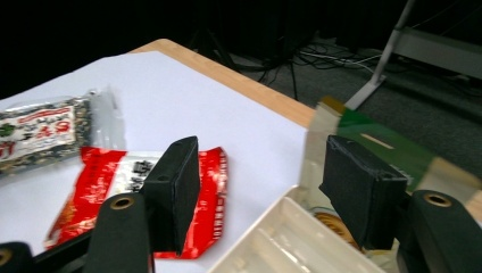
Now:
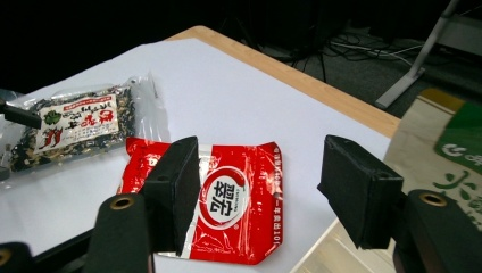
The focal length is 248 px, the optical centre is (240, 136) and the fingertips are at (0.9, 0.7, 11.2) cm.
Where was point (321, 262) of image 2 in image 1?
[253, 252]
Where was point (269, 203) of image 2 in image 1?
[213, 202]
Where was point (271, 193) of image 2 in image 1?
[215, 194]
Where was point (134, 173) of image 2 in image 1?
[87, 180]
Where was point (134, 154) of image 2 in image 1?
[88, 162]
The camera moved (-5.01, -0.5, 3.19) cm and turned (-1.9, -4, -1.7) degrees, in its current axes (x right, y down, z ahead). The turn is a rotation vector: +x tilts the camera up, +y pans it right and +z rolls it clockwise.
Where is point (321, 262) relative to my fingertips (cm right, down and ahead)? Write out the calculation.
In image 1: (253, 252)
Lens distortion: small
Without the rotation = (253, 252) rotated by (1.9, 4, 1.7) degrees = (267, 243)
Shift in x = 267 - 321 = -54 px
Pixels from centre = 267 - 240 = 27 px
Depth = (focal length × move right - pixels from centre × move ahead) / shift = (248 × (-5.01) - 27 × 3.19) / (-54) = (-1242.48 - 86.13) / (-54) = -1328.61 / (-54) = 24.6 cm
Right of the camera = (x - centre x) × depth / focal length = (321 - 240) × 24.6 / 248 = 8.0 cm
Down from the camera = (y - centre y) × depth / focal length = (262 - 136) × 24.6 / 248 = 12.5 cm
Offset = (right, down, depth) - fingertips = (8.0, 12.5, 24.6) - (0.9, 0.7, 11.2) = (7.1, 11.8, 13.4) cm
Between the fingers? no
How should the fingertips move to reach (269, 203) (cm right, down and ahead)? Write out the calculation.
In image 1: (213, 202)
Lens distortion: small
Without the rotation = (213, 202) rotated by (1.9, 4, 1.7) degrees = (229, 192)
Shift in x = 229 - 269 = -40 px
Pixels from centre = 229 - 240 = -11 px
Depth = (focal length × move right - pixels from centre × move ahead) / shift = (248 × (-5.01) - (-11) × 3.19) / (-40) = (-1242.48 - (-35.09)) / (-40) = -1207.39 / (-40) = 30.2 cm
Right of the camera = (x - centre x) × depth / focal length = (269 - 240) × 30.2 / 248 = 3.5 cm
Down from the camera = (y - centre y) × depth / focal length = (203 - 136) × 30.2 / 248 = 8.2 cm
Offset = (right, down, depth) - fingertips = (3.5, 8.2, 30.2) - (0.9, 0.7, 11.2) = (2.6, 7.5, 19.0) cm
Between the fingers? no
